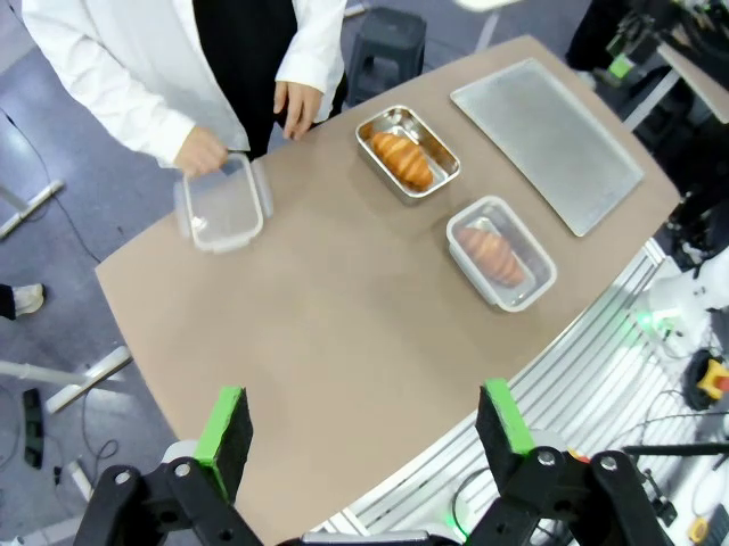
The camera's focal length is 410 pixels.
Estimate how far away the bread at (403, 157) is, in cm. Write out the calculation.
True size ≈ 13.6 cm
Edges: (380, 132), (429, 185)
Size in pixels = √((429 - 380)² + (185 - 132)²) = 72 px
Depth = focal length × true size / size in pixels = 410 × 13.6 / 72 = 77.4 cm
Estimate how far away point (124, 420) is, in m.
1.364
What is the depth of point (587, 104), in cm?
86.8
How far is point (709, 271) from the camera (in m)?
0.662
